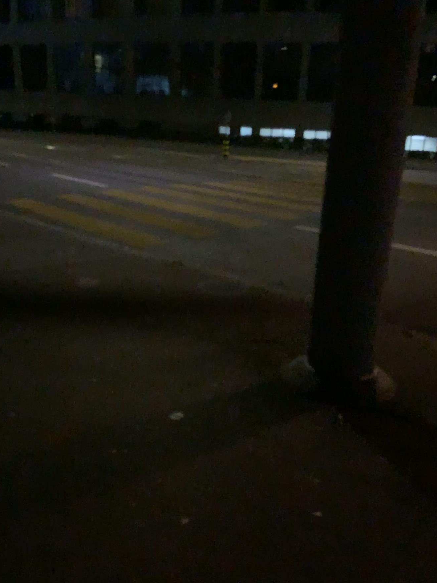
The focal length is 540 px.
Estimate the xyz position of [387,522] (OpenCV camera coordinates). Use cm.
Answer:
(65, 89, 207)

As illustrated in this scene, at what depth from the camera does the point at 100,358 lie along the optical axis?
11.5 ft

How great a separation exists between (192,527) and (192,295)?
2.91 meters

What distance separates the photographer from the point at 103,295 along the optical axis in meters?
4.73

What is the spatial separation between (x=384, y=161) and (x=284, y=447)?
4.94 ft

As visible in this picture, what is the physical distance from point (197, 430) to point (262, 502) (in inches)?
23.8

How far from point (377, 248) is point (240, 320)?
1.62 m

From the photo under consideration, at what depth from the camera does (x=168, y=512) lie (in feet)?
6.92

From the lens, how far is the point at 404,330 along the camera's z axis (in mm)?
4313

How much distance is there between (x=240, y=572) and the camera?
1830 millimetres

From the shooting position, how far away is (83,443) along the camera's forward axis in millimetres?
2552

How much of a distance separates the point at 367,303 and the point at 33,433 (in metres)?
1.86

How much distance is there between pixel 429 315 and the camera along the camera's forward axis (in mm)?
4781

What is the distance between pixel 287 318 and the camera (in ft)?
14.3

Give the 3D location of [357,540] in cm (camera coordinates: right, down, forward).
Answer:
(51, 92, 199)

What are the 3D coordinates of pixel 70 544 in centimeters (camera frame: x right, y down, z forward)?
(-53, 90, 193)

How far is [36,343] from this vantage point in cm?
371

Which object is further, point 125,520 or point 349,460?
point 349,460

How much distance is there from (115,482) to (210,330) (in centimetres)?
186
